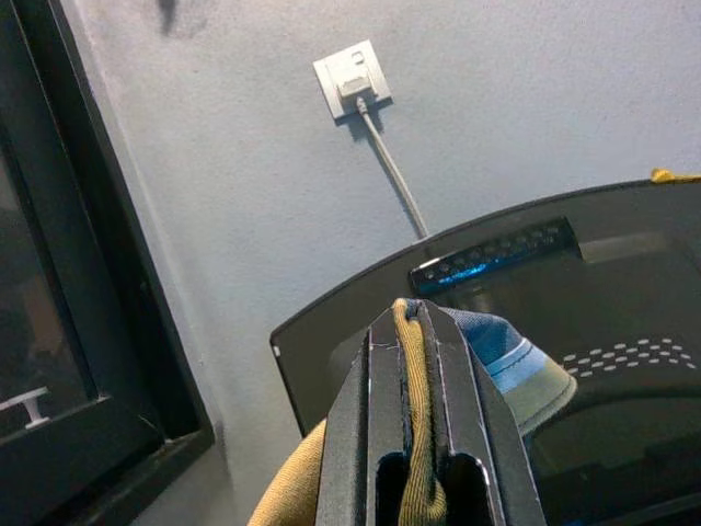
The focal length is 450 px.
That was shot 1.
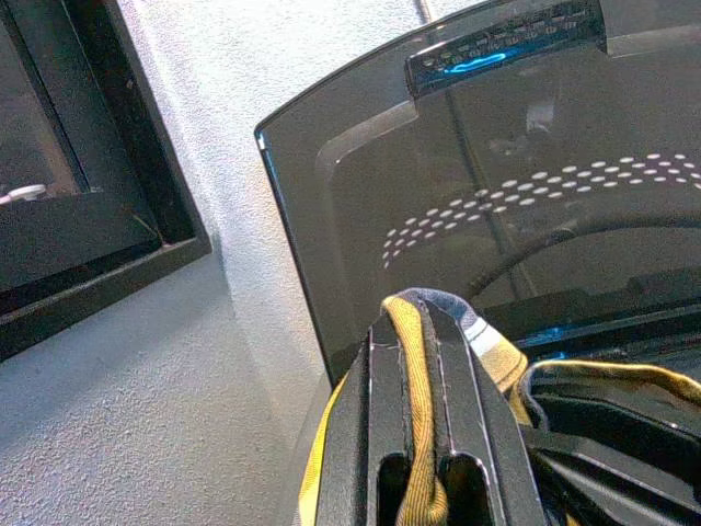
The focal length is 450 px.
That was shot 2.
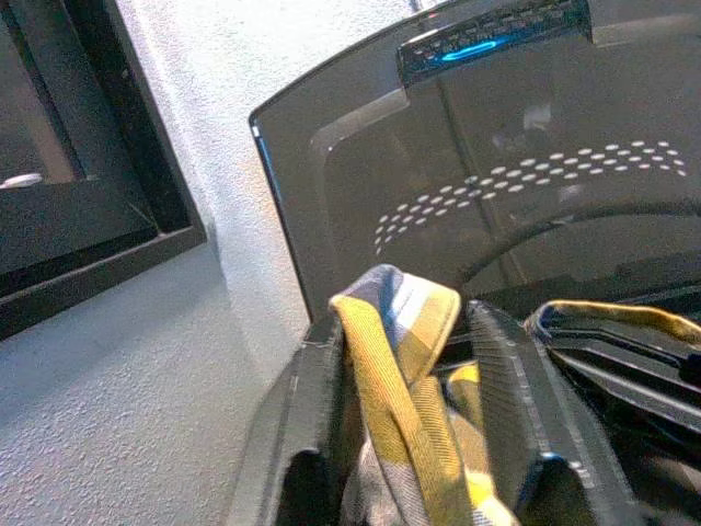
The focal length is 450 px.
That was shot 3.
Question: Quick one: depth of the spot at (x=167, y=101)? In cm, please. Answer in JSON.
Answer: {"result_cm": 56.5}

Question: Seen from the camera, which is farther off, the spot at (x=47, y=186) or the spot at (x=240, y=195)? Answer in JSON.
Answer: {"result": "spot at (x=240, y=195)"}

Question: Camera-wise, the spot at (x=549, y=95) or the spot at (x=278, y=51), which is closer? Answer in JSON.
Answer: {"result": "spot at (x=549, y=95)"}

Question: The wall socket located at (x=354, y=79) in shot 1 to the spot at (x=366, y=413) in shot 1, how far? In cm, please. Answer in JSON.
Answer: {"result_cm": 59.9}

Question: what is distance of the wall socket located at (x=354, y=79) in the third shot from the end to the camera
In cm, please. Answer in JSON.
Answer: {"result_cm": 60.8}

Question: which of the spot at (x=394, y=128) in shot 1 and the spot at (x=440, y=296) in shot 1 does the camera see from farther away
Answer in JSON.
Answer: {"result": "spot at (x=394, y=128) in shot 1"}

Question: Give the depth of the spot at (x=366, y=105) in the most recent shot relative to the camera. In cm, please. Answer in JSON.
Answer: {"result_cm": 38.0}

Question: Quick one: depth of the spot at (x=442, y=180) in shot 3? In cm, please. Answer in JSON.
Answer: {"result_cm": 39.0}

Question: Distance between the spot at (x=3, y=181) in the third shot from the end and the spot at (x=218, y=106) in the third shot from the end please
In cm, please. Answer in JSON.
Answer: {"result_cm": 27.5}

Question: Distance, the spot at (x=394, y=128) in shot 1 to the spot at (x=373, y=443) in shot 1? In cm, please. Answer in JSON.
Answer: {"result_cm": 57.2}

